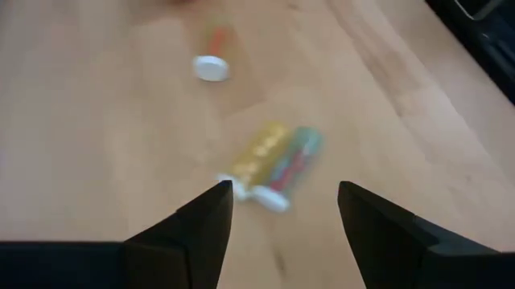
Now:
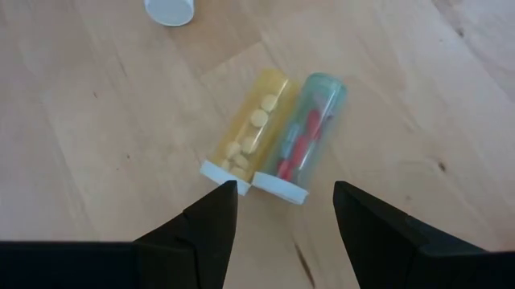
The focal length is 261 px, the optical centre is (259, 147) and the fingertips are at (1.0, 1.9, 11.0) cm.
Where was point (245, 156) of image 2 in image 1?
[248, 175]
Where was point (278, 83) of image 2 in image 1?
[276, 129]
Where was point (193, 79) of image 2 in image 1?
[218, 120]
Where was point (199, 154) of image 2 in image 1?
[215, 170]
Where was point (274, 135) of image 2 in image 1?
[270, 164]
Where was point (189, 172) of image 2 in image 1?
[206, 181]
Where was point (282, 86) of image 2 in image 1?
[279, 132]
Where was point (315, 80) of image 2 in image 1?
[301, 131]
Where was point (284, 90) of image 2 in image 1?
[280, 135]
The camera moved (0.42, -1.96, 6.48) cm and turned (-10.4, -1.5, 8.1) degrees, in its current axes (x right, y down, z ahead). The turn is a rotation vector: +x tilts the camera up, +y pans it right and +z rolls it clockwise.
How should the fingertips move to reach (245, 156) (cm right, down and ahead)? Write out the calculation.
Match in image 1: (248, 175)
Lens distortion: small
Without the rotation = (248, 175) rotated by (10.4, 1.5, -8.1) degrees = (256, 128)
Parallax in y = 128 - 156 = -28 px
Pixels from centre = 128 - 147 = -19 px
Depth = (focal length * move down - pixels from centre * move ahead) / parallax = (261 * (-1.96) - (-19) * 6.48) / (-28) = (-511.56 - (-123.12)) / (-28) = -388.44 / (-28) = 13.9 cm
Right of the camera = (x - centre x) * depth / focal length = (245 - 259) * 13.9 / 261 = -0.7 cm
Down from the camera = (y - centre y) * depth / focal length = (156 - 147) * 13.9 / 261 = 0.5 cm
Offset = (right, down, depth) - fingertips = (-0.7, 0.5, 13.9) - (1.0, 1.9, 11.0) = (-1.7, -1.4, 2.9) cm
Would the fingertips close on that exact spot? no
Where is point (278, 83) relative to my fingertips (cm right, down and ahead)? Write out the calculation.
Match in image 1: (276, 129)
Lens distortion: small
Without the rotation = (276, 129) rotated by (10.4, 1.5, -8.1) degrees = (277, 78)
Parallax in y = 78 - 83 = -5 px, too small to triangulate
Estimated depth: about 14.8 cm
Right of the camera = (x - centre x) * depth / focal length = (278 - 259) * 14.8 / 261 = 1.1 cm
Down from the camera = (y - centre y) * depth / focal length = (83 - 147) * 14.8 / 261 = -3.6 cm
Offset = (right, down, depth) - fingertips = (1.1, -3.6, 14.8) - (1.0, 1.9, 11.0) = (0.1, -5.5, 3.8) cm
Would the fingertips close on that exact spot? no
